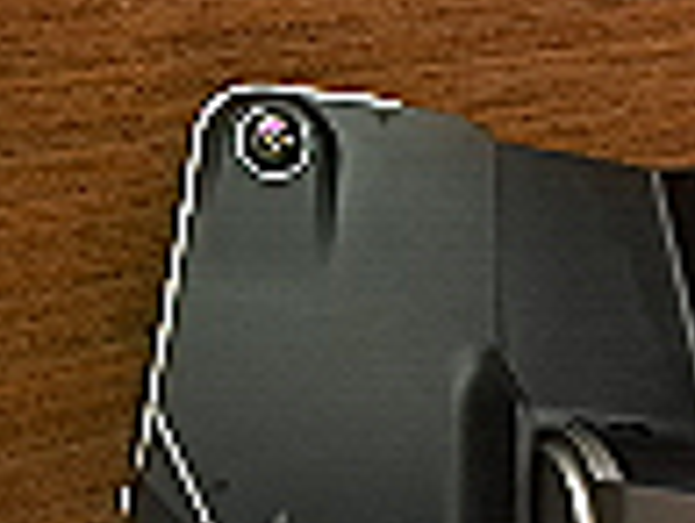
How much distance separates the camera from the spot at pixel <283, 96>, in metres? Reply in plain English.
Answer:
The camera sees the spot at pixel <283, 96> at a depth of 0.468 metres.
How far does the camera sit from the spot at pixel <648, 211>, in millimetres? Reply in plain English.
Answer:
The spot at pixel <648, 211> appears at a camera distance of 550 millimetres.
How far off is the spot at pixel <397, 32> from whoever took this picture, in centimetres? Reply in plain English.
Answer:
The z-distance from the camera to the spot at pixel <397, 32> is 80.8 centimetres.
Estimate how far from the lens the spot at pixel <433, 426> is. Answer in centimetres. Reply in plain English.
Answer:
The depth of the spot at pixel <433, 426> is 41.4 centimetres.
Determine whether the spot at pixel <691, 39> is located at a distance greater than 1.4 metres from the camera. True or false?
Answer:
False.
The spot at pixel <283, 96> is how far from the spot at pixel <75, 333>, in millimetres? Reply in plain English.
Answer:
The estimated distance from the spot at pixel <283, 96> to the spot at pixel <75, 333> is 378 millimetres.
